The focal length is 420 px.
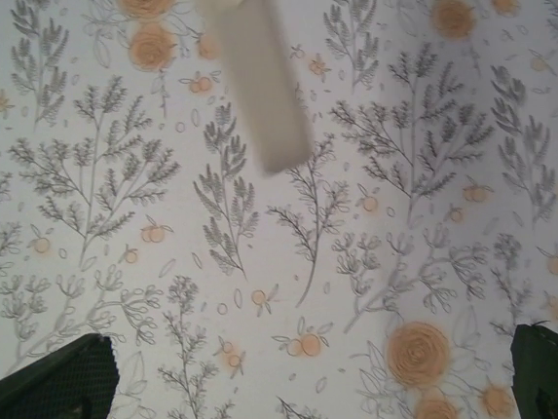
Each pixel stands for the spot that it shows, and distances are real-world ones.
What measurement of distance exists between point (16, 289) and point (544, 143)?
0.344 metres

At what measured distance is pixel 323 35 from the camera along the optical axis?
27.3 centimetres

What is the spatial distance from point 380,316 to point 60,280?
195 mm

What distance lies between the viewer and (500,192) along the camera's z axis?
257 millimetres

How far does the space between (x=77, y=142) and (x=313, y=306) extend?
0.589ft

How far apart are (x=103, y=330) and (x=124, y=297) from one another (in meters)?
0.023

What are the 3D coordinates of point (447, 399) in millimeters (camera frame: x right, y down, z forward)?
(102, 115, 245)

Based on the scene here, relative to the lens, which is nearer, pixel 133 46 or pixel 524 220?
pixel 524 220

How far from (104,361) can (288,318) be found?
0.551 feet

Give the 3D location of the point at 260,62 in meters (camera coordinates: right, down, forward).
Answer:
(-0.011, -0.095, 0.272)

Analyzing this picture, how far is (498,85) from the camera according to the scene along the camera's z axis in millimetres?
264

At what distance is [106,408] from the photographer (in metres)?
0.096

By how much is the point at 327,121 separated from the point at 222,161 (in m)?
0.071

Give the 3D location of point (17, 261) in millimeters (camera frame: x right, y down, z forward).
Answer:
(-159, 32, 265)

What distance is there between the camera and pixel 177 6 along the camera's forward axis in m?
0.279

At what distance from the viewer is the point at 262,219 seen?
0.261 meters

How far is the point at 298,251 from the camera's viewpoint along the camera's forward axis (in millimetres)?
258

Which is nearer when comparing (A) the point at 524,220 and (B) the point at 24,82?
(A) the point at 524,220

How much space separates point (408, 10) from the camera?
27.2cm

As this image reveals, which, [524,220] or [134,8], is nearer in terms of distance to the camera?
[524,220]

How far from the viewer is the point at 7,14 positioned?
283 millimetres
